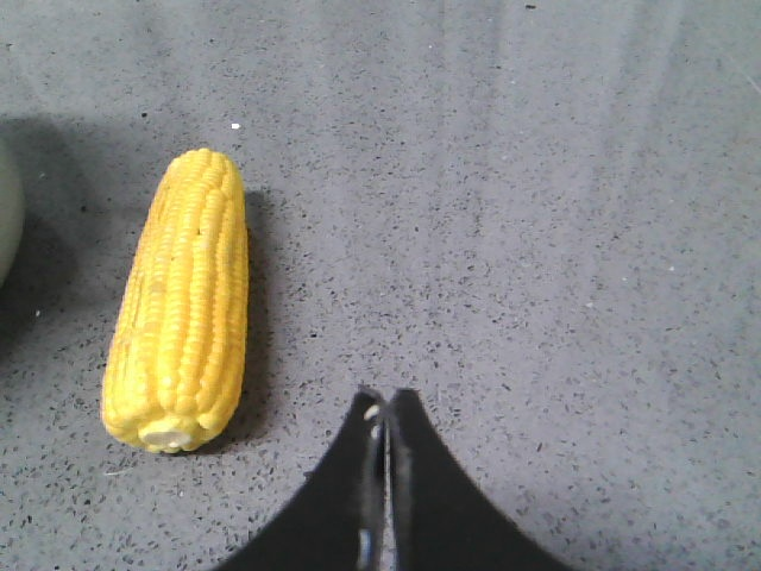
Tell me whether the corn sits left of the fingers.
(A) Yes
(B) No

A

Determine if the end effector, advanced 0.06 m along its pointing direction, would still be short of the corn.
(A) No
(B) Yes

B

